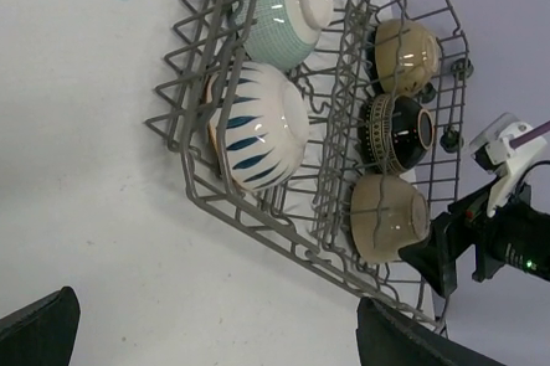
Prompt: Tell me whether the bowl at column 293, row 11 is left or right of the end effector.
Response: right

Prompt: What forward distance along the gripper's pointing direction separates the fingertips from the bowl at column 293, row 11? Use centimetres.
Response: about 34.8 cm

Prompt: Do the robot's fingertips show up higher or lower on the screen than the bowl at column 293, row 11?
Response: lower

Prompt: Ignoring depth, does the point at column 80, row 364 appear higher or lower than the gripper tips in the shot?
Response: lower

